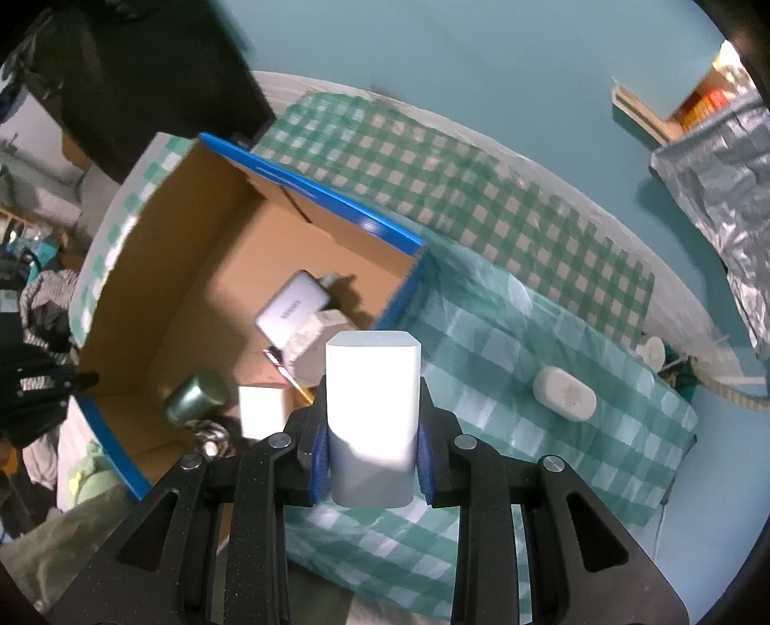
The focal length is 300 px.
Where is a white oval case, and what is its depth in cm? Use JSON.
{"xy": [564, 393], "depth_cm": 22.0}
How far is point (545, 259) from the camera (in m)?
0.596
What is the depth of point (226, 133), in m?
0.845
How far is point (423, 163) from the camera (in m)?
0.649
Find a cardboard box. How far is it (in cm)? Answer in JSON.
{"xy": [193, 269], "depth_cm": 29.4}
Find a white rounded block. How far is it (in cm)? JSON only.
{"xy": [372, 409], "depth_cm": 9.0}
